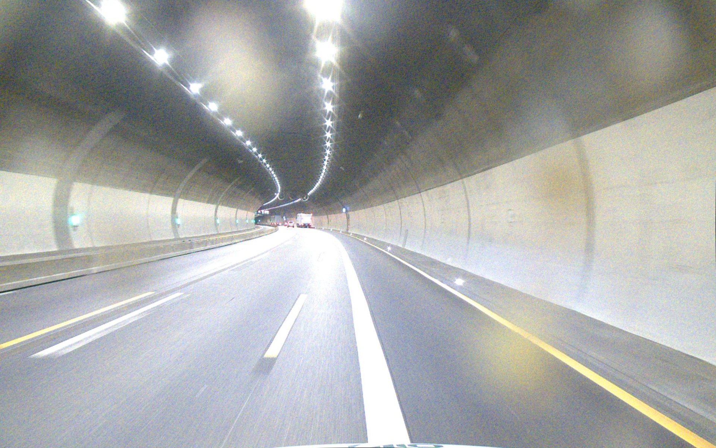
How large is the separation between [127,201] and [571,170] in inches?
1181

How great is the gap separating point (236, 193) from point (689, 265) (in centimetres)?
7028

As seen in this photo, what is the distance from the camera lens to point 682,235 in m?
7.90

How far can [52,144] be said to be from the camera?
24.2m

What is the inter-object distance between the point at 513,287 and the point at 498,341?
6796mm

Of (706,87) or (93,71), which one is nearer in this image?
(706,87)

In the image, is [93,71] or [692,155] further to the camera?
[93,71]

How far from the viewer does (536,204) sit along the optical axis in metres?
13.7

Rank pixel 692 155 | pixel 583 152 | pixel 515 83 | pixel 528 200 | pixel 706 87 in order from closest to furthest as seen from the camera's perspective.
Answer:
pixel 706 87, pixel 692 155, pixel 583 152, pixel 515 83, pixel 528 200

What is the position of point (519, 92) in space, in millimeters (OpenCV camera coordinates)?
(3186, -2485, 12305)

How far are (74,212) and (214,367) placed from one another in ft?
81.8

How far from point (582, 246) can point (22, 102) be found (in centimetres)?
1862

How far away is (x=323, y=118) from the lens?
36384 mm

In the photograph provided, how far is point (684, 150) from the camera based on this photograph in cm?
771

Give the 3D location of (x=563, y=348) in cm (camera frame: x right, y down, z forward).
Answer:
(249, 152, 753)

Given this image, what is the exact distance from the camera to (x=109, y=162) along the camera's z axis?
3042 cm

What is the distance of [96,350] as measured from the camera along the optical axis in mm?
7079

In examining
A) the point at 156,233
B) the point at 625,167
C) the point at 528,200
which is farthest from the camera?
the point at 156,233

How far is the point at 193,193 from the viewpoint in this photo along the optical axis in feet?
169

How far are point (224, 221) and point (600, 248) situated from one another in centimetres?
6632

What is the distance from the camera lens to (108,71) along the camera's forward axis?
22.6 meters

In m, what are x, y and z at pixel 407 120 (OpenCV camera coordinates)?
(1.70, -3.68, 23.32)
